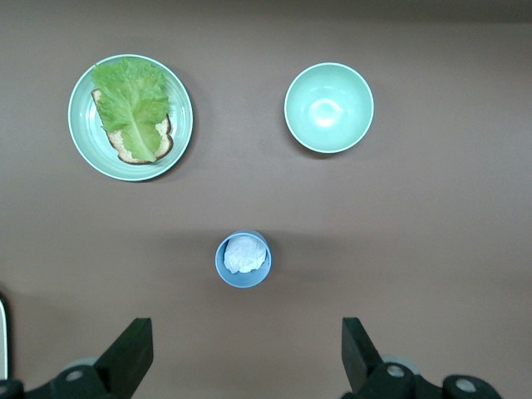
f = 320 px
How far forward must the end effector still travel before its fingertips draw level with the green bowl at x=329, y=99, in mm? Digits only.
381

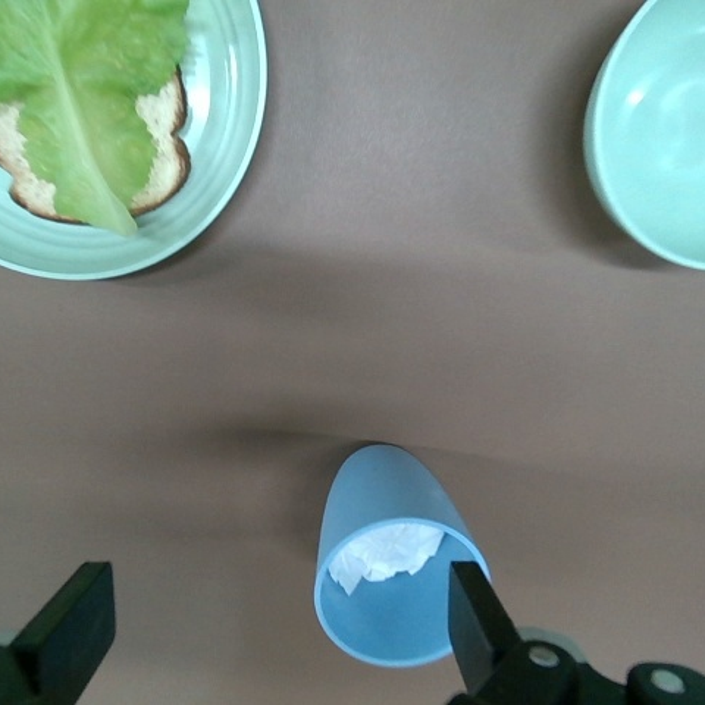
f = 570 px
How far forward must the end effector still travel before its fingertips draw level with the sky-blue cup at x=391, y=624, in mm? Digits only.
118

